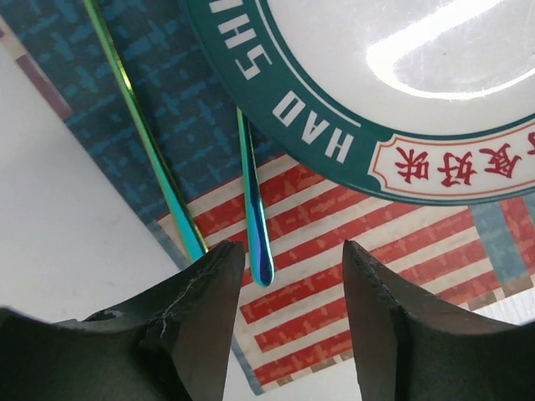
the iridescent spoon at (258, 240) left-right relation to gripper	left
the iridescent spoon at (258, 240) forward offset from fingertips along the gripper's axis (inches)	0.7
